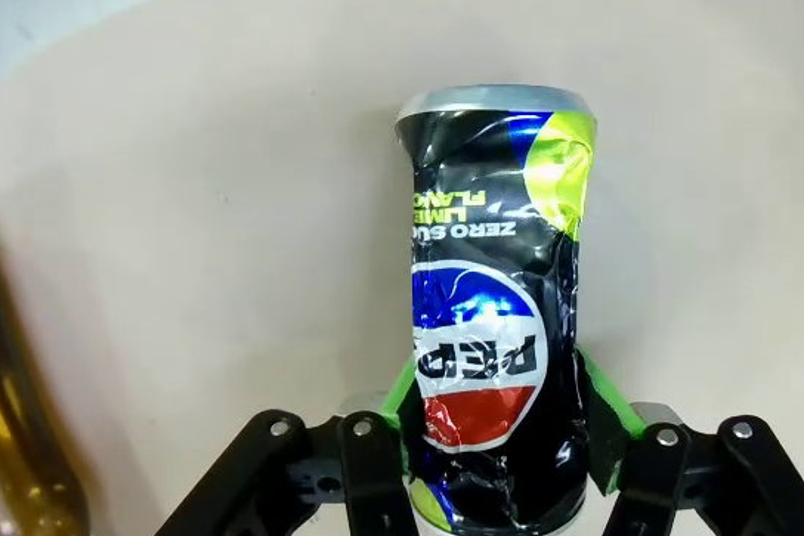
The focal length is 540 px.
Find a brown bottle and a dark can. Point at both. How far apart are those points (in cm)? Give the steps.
Brown bottle: pixel (37, 511), depth ≈ 13.3 cm
Dark can: pixel (500, 152), depth ≈ 11.4 cm
Offset across the image ≈ 20.3 cm
Depth offset = 13.3 − 11.4 = 1.9 cm
Straight-line distance = √(offset across the image² + depth offset²) = √(20.3² + 1.9²) = 20.4 cm
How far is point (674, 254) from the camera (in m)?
0.174
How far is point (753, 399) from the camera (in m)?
0.185
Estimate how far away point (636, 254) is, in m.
0.172
